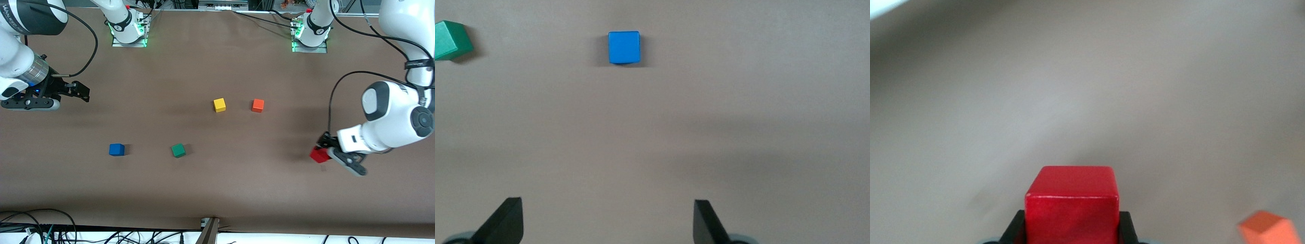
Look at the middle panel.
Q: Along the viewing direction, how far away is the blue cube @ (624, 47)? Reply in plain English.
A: Looks like 0.464 m.
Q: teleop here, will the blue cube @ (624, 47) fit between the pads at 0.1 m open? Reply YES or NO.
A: YES
